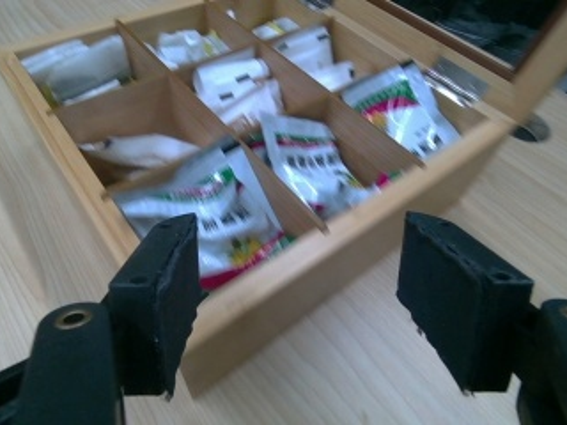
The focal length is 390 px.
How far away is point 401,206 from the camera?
7.43 inches

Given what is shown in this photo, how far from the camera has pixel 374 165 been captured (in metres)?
0.225

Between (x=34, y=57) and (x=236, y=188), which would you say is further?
(x=34, y=57)

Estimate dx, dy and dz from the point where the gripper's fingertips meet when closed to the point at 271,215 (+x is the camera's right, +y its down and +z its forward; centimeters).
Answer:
(-1.0, -0.5, 8.3)

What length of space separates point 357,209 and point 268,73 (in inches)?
5.21

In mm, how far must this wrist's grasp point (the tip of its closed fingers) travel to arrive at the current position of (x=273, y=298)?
54

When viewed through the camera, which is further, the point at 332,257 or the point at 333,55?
the point at 333,55

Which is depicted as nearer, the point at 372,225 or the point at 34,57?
the point at 372,225

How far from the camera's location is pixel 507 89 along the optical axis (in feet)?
0.771

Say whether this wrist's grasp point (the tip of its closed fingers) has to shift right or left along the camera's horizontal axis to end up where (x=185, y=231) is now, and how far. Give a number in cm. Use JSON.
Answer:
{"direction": "left", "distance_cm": 2.7}

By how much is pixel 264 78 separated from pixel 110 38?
0.106 m

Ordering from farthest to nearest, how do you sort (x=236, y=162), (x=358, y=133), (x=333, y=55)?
(x=333, y=55)
(x=358, y=133)
(x=236, y=162)

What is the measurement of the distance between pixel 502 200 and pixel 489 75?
10.1 cm

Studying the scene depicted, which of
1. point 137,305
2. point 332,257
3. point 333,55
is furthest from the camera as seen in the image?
point 333,55

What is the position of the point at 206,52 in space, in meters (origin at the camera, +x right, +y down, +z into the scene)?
(-0.057, -0.118, 0.281)

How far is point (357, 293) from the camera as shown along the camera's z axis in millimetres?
236

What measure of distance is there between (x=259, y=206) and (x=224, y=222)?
1.9cm

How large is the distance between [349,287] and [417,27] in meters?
0.181

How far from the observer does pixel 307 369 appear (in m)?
0.206

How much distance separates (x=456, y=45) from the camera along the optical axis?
25.3cm

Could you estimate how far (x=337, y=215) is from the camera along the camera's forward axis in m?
0.177

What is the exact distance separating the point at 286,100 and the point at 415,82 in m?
0.085

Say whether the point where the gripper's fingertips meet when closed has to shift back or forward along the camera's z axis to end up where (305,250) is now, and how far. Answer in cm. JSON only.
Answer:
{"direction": "forward", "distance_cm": 5.1}

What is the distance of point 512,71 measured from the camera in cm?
23.5

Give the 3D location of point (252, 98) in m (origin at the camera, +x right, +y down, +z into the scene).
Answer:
(-0.020, -0.073, 0.245)

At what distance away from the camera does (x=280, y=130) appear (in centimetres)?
20.7

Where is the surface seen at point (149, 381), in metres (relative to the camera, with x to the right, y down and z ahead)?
(-0.024, 0.031, 0.069)
